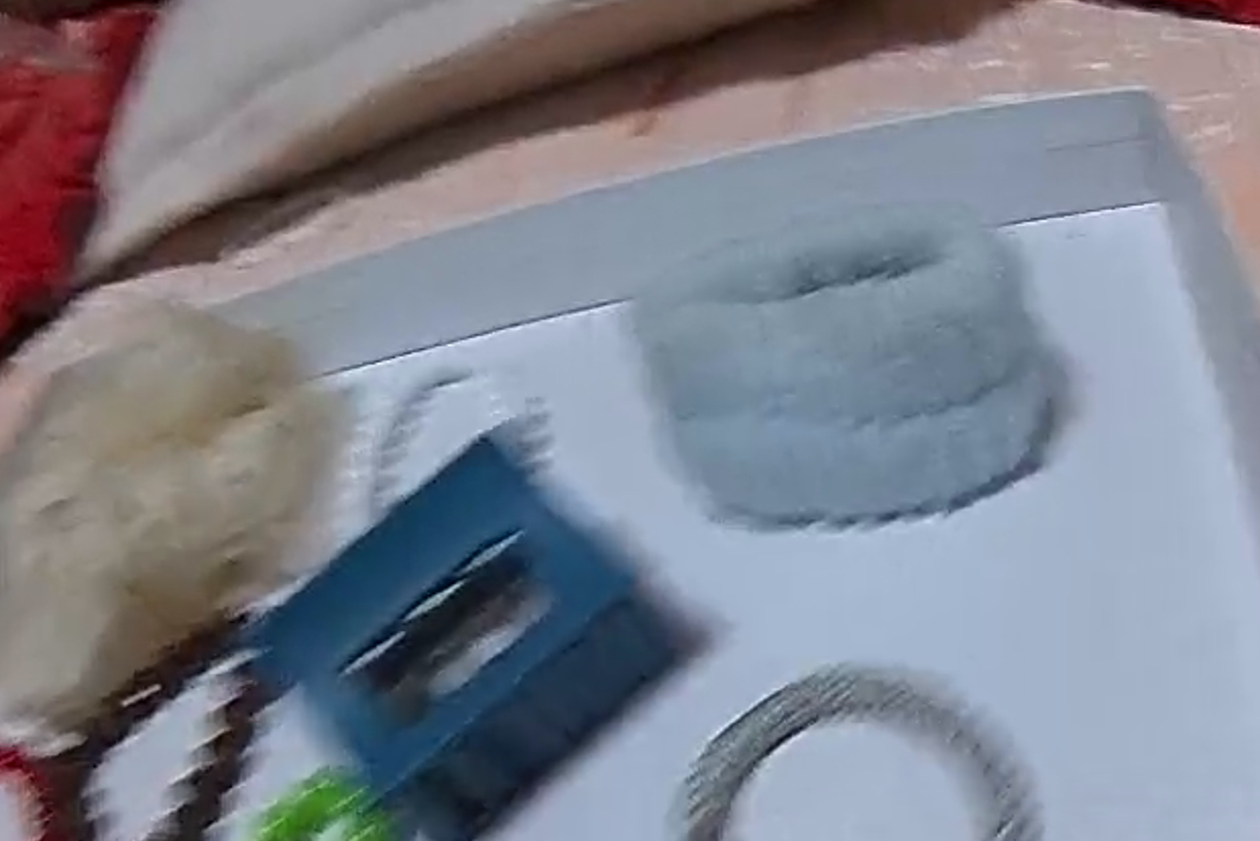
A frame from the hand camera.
(1) Locate the blue square clip with one point.
Solution: (483, 658)
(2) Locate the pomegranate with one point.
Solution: This image doesn't seem to have a pomegranate in it.
(3) Planning a pinch grasp on the pale blue scrunchie at pixel (849, 373): how wide is it? Tell me briefly.
Solution: Around 7.7 centimetres across.
(4) Point to the cream scrunchie.
Solution: (147, 485)
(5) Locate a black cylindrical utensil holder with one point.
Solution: This photo doesn't show any black cylindrical utensil holder.
